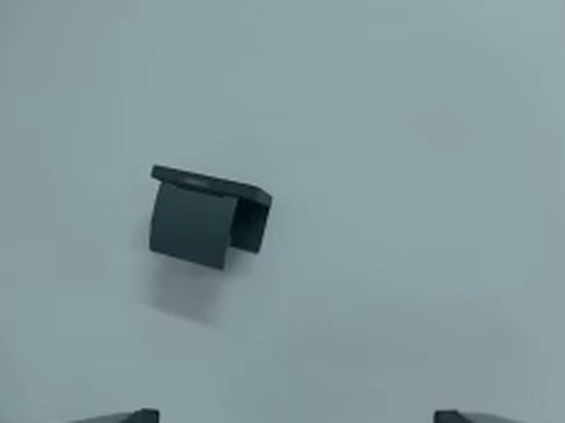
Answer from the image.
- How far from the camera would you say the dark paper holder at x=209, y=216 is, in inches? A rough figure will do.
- Estimated at 20 inches.
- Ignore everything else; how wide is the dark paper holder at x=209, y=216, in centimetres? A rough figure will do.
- That'd be about 13 centimetres.
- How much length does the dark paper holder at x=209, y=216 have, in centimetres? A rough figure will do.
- around 18 centimetres
